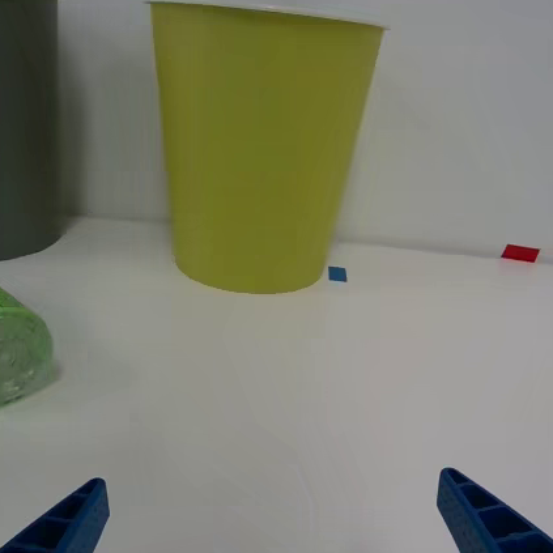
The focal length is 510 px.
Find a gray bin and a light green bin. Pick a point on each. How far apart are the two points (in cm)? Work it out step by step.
Gray bin: pixel (8, 49), depth ≈ 41.6 cm
Light green bin: pixel (259, 136), depth ≈ 40.3 cm
Offset in the image plane ≈ 22.1 cm
Depth offset = 41.6 - 40.3 = 1.3 cm
Straight-line distance = sqrt(offset in the image plane^2 + depth offset^2) = sqrt(22.1^2 + 1.3^2) = 22.1 cm
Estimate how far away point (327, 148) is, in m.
0.428
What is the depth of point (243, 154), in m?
0.411
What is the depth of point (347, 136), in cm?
44.2
